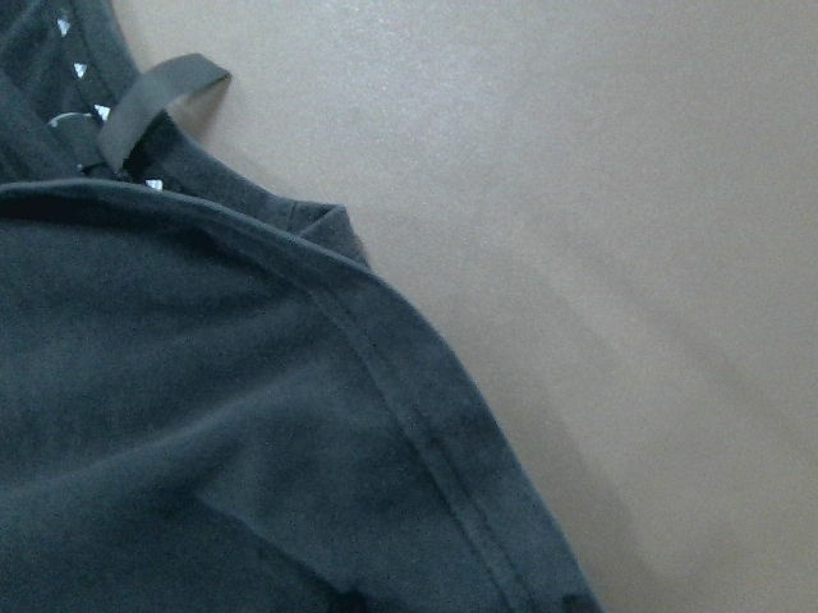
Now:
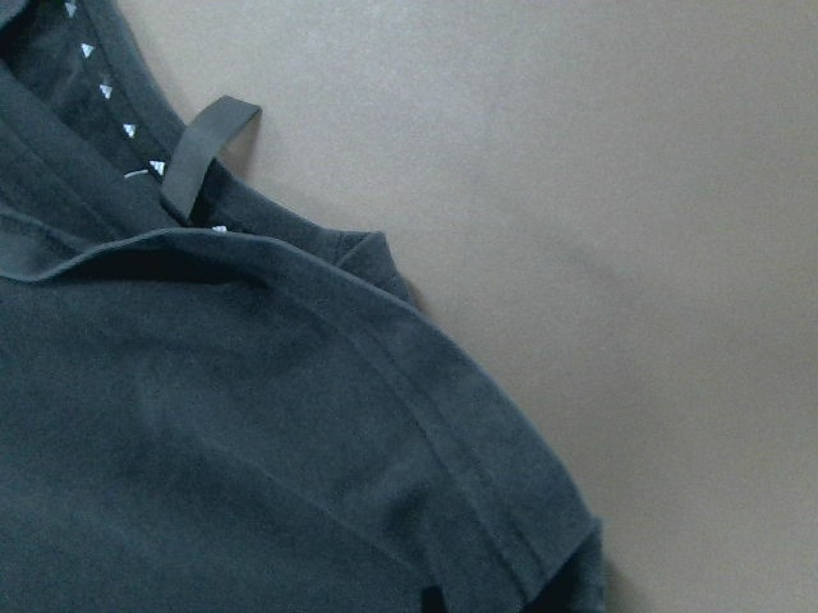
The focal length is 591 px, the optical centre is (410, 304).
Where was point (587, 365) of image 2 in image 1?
[574, 390]
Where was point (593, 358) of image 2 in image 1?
[582, 382]
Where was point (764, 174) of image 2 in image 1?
[796, 197]
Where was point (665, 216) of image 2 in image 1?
[680, 231]
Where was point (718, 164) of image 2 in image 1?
[745, 180]
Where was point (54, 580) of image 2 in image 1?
out of view
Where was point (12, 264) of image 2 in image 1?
out of view
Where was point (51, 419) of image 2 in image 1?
out of view
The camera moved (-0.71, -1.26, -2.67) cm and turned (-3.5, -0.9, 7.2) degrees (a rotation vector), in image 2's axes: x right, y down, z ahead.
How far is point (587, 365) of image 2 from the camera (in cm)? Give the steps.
In image 1: (574, 390)
Lens distortion: small
Without the rotation = (574, 390) rotated by (3.5, 0.9, -7.2) degrees = (590, 332)
Shift in y = 332 - 365 = -33 px
Pixels from centre = 332 - 304 = 28 px
Depth = (focal length · move down - pixels from centre · move ahead) / shift = (591 · (-1.26) - 28 · (-2.67)) / (-33) = (-744.66 - (-74.76)) / (-33) = -669.9 / (-33) = 20.3 cm
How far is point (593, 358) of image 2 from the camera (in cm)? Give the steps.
In image 1: (582, 382)
Lens distortion: small
Without the rotation = (582, 382) rotated by (3.5, 0.9, -7.2) degrees = (597, 323)
Shift in y = 323 - 358 = -35 px
Pixels from centre = 323 - 304 = 19 px
Depth = (focal length · move down - pixels from centre · move ahead) / shift = (591 · (-1.26) - 19 · (-2.67)) / (-35) = (-744.66 - (-50.73)) / (-35) = -693.93 / (-35) = 19.8 cm
